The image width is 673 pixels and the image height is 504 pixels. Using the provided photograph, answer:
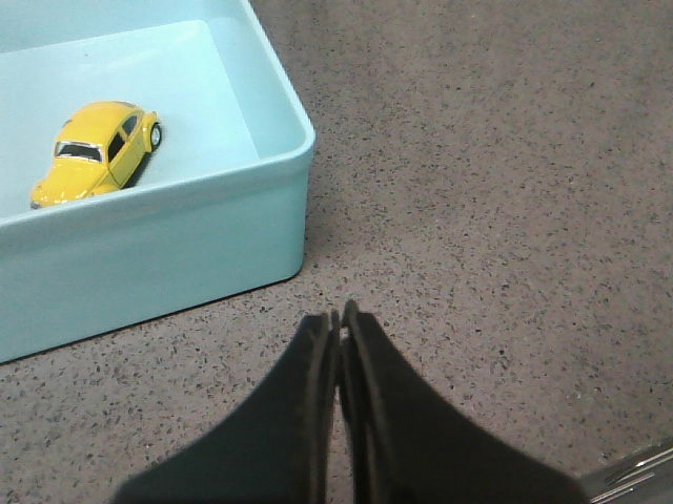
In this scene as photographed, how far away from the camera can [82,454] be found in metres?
0.24

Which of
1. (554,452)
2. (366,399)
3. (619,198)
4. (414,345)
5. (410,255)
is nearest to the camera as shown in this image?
(366,399)

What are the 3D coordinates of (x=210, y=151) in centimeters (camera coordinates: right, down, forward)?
(-8.9, -5.4, 36.2)

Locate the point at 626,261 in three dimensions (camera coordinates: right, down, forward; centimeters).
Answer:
(16.9, 1.9, 30.4)

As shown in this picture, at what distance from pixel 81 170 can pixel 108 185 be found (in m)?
0.02

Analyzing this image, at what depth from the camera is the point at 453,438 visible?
0.227 feet

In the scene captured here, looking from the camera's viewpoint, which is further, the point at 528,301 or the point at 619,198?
the point at 619,198

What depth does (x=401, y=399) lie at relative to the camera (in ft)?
0.26

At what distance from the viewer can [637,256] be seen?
30.6 centimetres

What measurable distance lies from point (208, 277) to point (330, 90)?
0.684ft

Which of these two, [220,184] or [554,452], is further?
[554,452]

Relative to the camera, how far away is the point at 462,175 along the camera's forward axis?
35.0 cm

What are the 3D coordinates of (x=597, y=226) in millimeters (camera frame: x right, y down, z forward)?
(161, -2, 321)

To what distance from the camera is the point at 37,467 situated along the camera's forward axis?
23.4cm

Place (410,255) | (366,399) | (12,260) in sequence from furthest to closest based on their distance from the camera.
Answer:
(410,255)
(12,260)
(366,399)

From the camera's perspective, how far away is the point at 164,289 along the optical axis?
259 mm

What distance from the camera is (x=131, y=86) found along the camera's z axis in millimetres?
410

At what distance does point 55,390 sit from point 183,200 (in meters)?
0.13

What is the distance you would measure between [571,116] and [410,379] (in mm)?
360

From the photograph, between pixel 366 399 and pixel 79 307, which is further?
pixel 79 307

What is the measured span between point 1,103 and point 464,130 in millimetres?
351

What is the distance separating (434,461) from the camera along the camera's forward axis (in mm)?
64

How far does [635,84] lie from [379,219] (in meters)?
0.25
